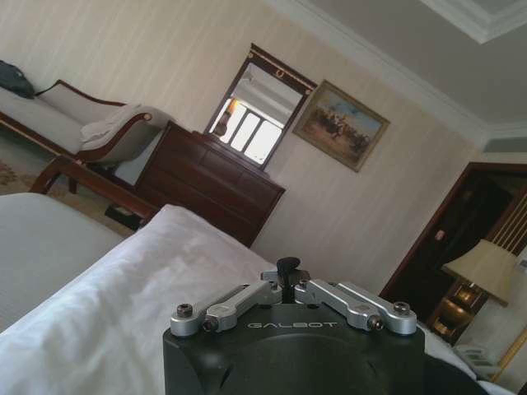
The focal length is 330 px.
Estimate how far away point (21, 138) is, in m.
2.88
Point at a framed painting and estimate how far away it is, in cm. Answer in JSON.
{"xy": [335, 123], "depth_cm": 328.0}
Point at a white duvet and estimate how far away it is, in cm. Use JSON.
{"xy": [90, 341], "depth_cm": 50.7}
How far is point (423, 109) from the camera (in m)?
3.31
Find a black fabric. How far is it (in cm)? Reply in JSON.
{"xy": [13, 81], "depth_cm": 263.4}
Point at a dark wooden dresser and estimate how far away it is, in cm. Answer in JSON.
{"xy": [193, 173], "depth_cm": 283.3}
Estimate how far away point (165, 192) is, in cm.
284.6
